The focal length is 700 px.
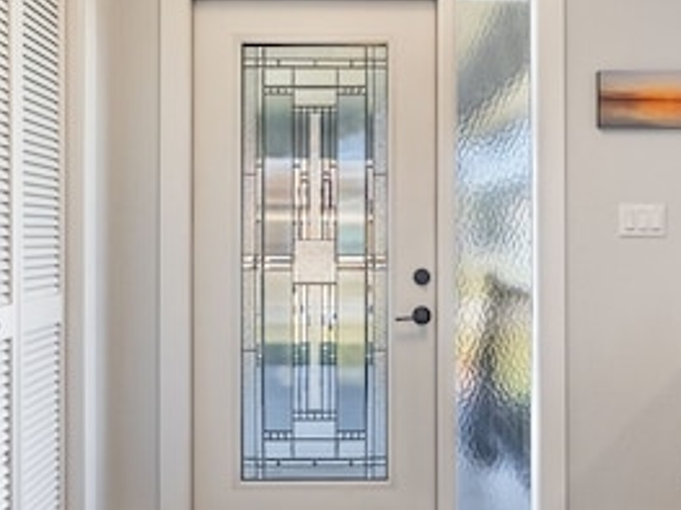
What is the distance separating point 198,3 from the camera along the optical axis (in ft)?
8.55

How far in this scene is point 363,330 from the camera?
8.65ft

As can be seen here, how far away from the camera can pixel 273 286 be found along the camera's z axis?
2.64 m

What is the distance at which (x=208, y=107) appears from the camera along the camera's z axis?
2.61 m

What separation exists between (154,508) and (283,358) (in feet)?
2.35

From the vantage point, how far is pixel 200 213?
2626 millimetres

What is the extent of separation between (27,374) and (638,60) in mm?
2304

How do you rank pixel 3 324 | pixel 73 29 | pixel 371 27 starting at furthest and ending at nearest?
pixel 371 27 → pixel 73 29 → pixel 3 324

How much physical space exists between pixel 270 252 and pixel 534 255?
39.1 inches

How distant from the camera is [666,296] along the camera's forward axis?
2.57 metres

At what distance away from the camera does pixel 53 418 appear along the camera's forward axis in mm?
2153

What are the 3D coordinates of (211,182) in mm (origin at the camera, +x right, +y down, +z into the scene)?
(-487, -276, 2617)

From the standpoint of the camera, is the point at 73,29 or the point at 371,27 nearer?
the point at 73,29

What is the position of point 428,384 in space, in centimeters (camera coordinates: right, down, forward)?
(33, 48, 263)

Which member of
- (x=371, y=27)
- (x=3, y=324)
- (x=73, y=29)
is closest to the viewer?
(x=3, y=324)

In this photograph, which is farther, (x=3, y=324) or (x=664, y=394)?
(x=664, y=394)

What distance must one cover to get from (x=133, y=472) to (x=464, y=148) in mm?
1724

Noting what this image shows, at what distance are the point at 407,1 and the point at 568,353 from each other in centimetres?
144

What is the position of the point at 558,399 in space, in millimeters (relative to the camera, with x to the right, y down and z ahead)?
(793, 525, 2553)

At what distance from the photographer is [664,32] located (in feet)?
8.33

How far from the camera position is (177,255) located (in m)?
2.56

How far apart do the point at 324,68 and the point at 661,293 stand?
150cm
